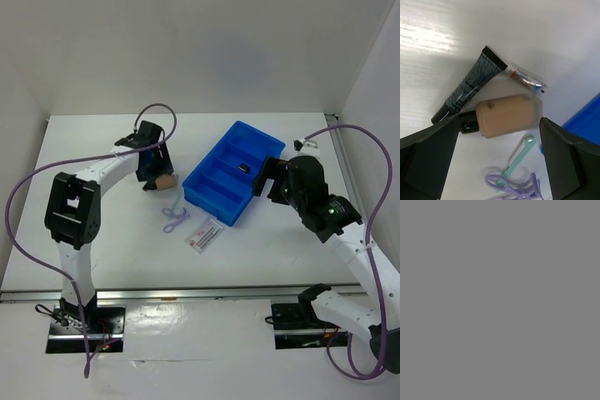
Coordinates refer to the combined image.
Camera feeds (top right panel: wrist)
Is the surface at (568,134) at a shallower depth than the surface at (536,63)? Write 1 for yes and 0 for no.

1

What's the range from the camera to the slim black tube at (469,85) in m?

Its depth is about 0.164 m.

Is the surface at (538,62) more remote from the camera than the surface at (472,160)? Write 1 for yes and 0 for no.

0

